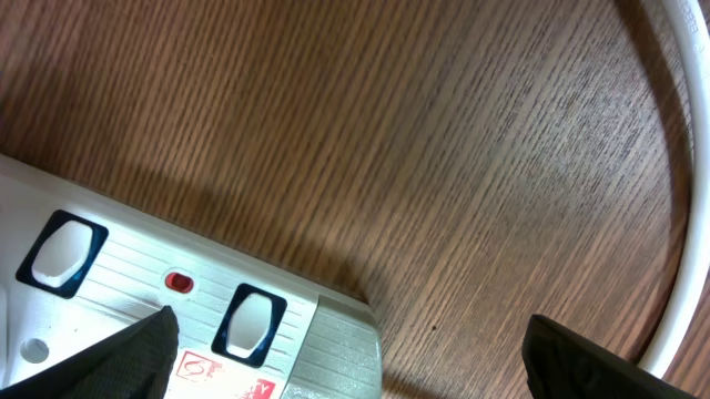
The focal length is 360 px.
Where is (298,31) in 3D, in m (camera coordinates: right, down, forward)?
(-0.017, -0.054, 0.116)

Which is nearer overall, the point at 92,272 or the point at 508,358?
the point at 92,272

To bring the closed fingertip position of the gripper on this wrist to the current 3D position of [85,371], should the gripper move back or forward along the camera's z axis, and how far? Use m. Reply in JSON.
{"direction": "back", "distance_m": 0.032}

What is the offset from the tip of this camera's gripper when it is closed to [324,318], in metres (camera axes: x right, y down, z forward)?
(-0.008, 0.002, 0.015)

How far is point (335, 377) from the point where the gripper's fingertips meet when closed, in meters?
0.03

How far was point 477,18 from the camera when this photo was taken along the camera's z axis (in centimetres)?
12.0

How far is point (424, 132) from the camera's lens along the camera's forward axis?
12.4 cm

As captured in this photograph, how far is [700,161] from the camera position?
129 mm

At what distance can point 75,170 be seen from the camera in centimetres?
11.6

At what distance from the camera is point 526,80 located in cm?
12.5

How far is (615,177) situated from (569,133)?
2.5cm

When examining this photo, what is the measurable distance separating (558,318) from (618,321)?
25 millimetres

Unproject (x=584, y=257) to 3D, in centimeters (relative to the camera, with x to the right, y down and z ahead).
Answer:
(8.8, 2.3, 13.6)

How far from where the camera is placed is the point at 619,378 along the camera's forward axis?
0.06 metres

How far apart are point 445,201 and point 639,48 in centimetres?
8.8

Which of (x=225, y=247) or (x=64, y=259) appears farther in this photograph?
(x=225, y=247)

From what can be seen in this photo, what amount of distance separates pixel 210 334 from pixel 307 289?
3.1cm

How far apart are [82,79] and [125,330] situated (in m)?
0.08

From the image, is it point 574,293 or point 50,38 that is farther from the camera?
point 574,293

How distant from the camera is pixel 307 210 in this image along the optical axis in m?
0.12

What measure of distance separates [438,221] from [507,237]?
2.7cm

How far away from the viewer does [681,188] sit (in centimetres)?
13.5

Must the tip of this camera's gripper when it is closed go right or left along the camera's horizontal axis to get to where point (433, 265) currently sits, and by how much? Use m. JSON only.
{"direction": "right", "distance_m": 0.030}

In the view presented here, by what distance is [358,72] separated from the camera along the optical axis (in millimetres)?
119

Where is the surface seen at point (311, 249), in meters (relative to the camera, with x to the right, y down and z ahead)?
(-0.014, 0.018, 0.126)
